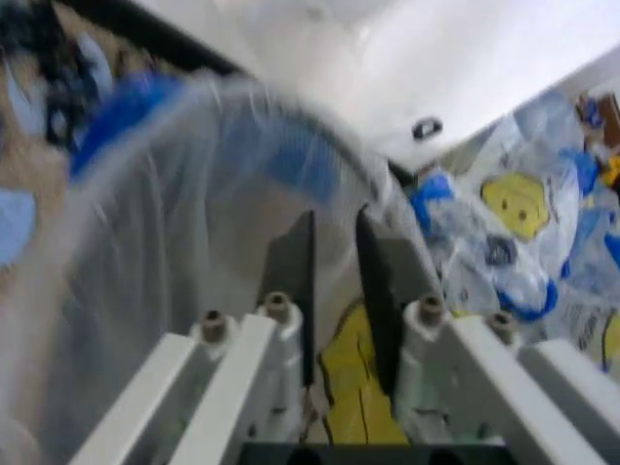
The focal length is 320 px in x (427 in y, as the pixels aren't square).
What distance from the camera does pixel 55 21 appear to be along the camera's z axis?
352mm

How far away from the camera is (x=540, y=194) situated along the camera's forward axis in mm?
615

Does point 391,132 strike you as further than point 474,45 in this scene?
Yes

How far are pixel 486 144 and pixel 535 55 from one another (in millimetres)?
167

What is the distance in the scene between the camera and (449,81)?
52.3cm

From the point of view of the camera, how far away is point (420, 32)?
1.450ft

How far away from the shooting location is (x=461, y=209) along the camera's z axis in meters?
0.592

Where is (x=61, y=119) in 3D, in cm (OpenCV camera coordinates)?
(-26.3, -8.9, 33.1)

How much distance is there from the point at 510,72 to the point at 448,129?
125 mm

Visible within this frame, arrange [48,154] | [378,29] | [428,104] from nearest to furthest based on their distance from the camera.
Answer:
1. [48,154]
2. [378,29]
3. [428,104]

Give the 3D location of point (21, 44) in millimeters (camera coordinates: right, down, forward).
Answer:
(-299, -146, 327)

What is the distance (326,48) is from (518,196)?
443 millimetres

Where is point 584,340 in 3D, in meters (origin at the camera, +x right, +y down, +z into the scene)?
(0.486, 0.143, 0.561)

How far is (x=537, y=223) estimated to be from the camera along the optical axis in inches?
23.89

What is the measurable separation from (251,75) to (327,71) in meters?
0.116

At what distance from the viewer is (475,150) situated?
2.143ft

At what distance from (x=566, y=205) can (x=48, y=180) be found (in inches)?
32.80

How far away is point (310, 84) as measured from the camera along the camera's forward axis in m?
0.503

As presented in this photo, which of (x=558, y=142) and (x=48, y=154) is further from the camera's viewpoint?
(x=558, y=142)

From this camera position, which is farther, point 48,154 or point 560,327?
point 560,327

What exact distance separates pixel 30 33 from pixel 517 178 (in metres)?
0.769

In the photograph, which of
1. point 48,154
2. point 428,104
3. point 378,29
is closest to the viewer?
point 48,154

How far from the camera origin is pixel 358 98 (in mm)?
536
